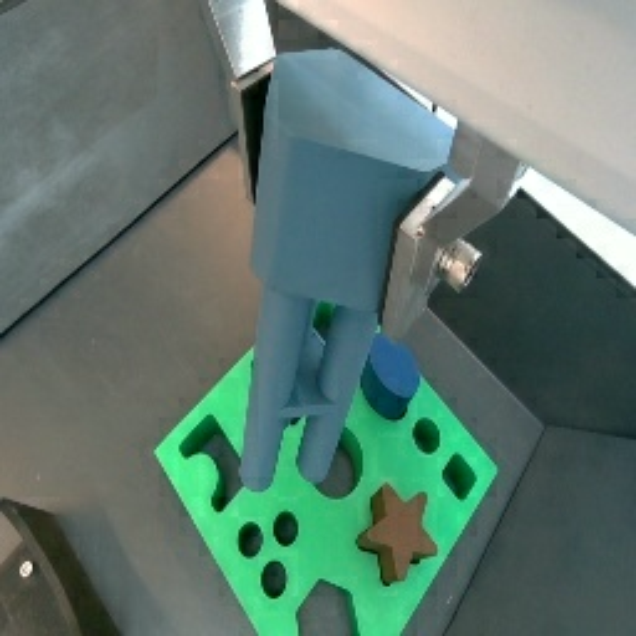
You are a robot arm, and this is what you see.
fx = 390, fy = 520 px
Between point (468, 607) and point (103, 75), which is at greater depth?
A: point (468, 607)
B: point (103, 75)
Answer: B
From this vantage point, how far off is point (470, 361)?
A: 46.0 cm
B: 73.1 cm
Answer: A
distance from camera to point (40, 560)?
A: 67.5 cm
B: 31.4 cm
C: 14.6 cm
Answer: B
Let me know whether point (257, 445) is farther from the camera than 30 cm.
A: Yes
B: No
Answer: B
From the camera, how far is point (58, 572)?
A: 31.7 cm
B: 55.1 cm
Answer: A
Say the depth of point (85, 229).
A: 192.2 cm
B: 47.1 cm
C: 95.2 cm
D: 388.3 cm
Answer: B
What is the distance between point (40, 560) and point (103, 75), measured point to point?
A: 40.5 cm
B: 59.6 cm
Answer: A
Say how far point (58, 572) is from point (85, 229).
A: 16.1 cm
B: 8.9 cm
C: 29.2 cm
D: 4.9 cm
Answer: C
